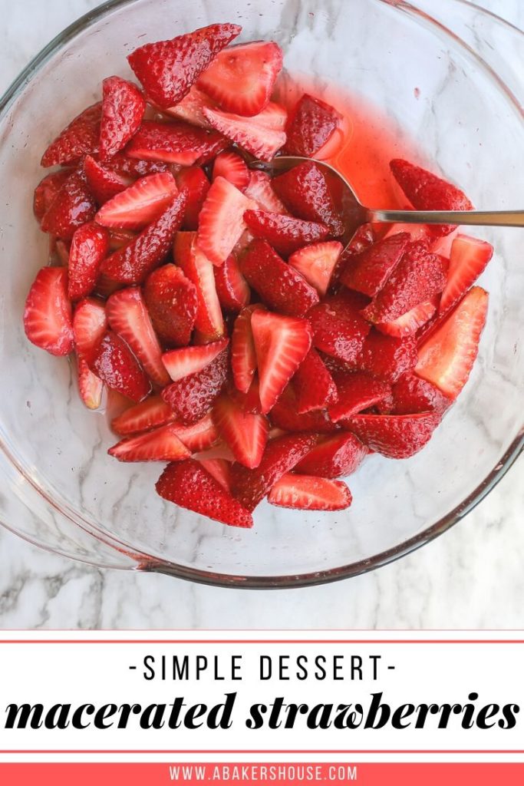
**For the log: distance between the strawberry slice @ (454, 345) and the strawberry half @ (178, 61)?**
Approx. 0.156 m.

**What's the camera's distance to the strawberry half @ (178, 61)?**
Approx. 0.405 m.

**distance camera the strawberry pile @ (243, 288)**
Approx. 0.431 m.

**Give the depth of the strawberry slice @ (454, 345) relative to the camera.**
Approx. 0.435 m.

